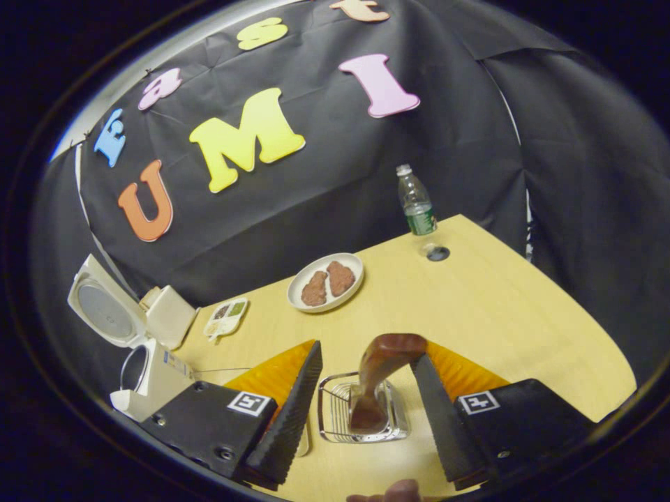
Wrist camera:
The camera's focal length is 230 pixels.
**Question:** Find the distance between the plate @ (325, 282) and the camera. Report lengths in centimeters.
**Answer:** about 56.2 centimeters

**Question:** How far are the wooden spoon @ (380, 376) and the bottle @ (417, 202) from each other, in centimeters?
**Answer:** about 40.1 centimeters

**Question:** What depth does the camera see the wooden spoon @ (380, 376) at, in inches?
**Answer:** about 4.4 inches

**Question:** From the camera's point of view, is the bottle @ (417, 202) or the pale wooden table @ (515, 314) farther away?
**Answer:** the bottle

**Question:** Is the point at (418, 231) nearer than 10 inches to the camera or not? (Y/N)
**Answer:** N

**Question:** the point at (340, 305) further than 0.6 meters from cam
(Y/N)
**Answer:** N

